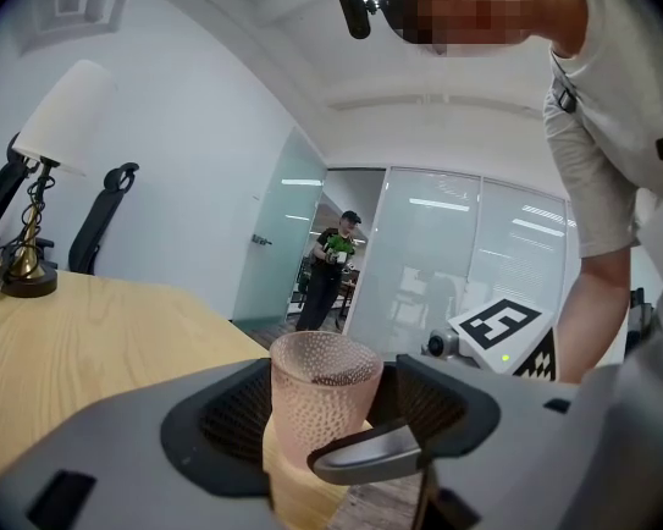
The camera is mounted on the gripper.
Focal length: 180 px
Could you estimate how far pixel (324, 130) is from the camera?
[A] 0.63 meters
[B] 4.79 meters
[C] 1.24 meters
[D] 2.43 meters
[D] 2.43 meters
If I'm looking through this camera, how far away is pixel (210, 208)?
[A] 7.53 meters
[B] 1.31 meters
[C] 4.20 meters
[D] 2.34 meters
[B] 1.31 meters
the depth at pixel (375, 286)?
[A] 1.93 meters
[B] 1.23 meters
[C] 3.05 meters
[A] 1.93 meters
